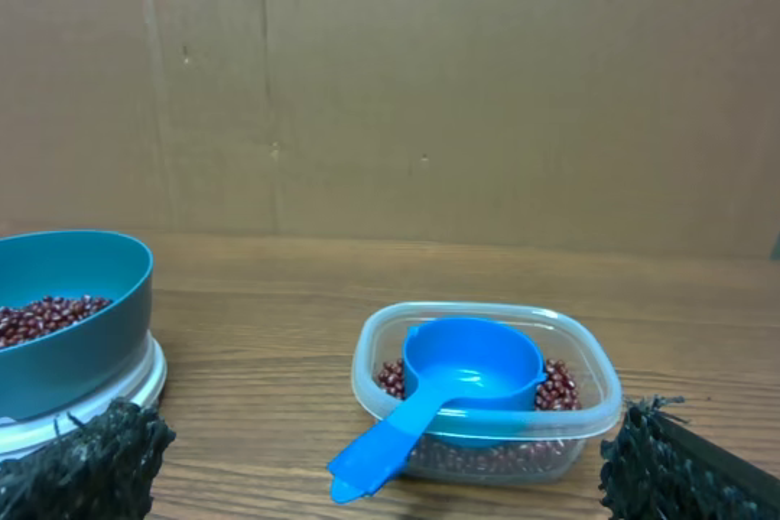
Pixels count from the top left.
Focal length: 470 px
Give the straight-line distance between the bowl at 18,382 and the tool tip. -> The fingertips are 26.0 centimeters from the bowl at 18,382.
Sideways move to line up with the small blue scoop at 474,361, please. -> Roughly 5.8 centimeters to the right for the small blue scoop at 474,361.
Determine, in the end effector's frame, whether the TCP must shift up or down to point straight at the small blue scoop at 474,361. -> For pointing at the small blue scoop at 474,361, the required vertical shift in gripper coordinates is down.
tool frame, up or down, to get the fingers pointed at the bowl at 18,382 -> In the gripper's frame, pointing straight at the bowl at 18,382 requires the gripper to move down.
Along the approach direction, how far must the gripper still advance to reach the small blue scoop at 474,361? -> 20.3 centimeters along the approach axis.
